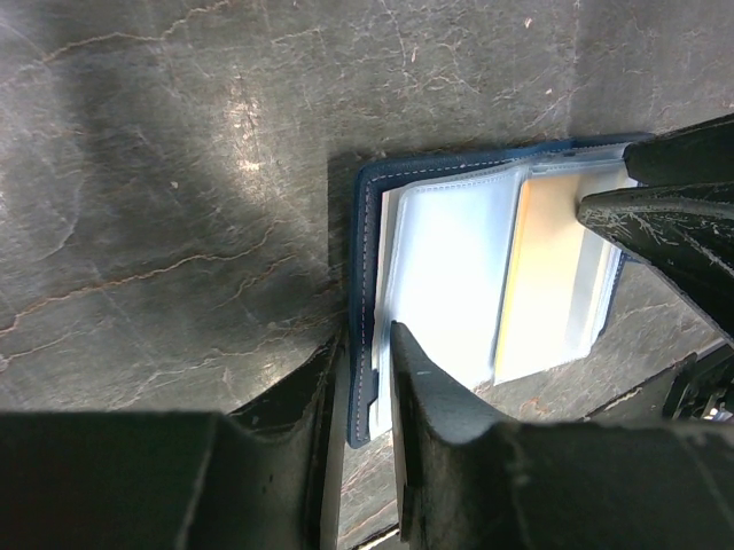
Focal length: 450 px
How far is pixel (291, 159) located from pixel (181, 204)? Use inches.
1.2

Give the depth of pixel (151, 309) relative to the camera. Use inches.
4.5

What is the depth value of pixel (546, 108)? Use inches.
6.3

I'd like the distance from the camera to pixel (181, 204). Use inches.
4.3

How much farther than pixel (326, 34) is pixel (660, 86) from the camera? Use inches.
3.1

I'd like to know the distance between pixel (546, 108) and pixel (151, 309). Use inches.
5.7

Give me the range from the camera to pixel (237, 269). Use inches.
4.8

